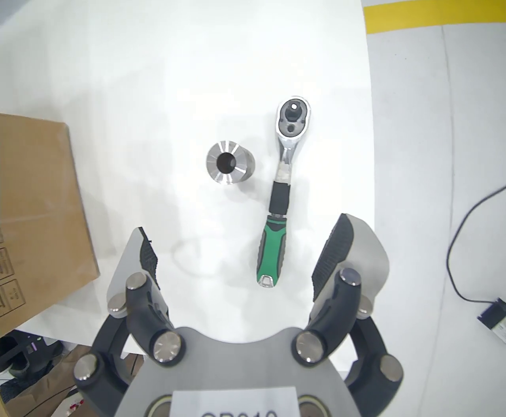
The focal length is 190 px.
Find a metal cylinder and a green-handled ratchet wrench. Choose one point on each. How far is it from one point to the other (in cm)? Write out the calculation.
Metal cylinder: at (229, 162), depth: about 18.5 cm
Green-handled ratchet wrench: at (292, 119), depth: about 18.1 cm
Offset across the image: about 7.3 cm
Depth offset = 18.5 - 18.1 = 0.4 cm
Total distance = sqrt(offset across the image^2 + depth offset^2) = sqrt(7.3^2 + 0.4^2) = 7.3 cm
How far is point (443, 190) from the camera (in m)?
0.687
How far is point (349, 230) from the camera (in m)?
0.087
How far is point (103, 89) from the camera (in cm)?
23.3
